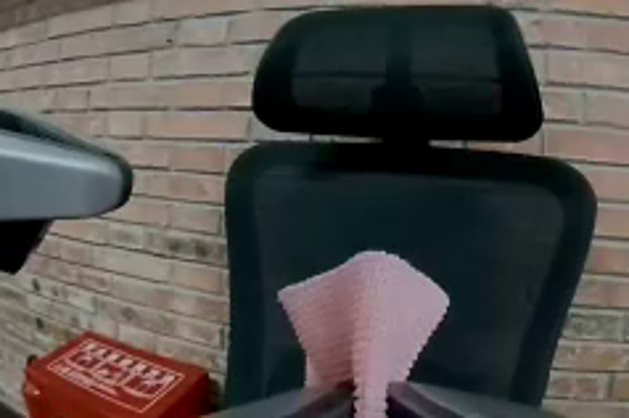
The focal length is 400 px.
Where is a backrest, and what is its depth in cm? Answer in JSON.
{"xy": [498, 223], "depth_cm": 52.0}
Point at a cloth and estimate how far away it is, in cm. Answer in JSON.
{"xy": [373, 324], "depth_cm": 10.2}
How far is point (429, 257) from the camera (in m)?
0.544
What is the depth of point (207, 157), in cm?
73.3
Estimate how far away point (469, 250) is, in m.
0.529
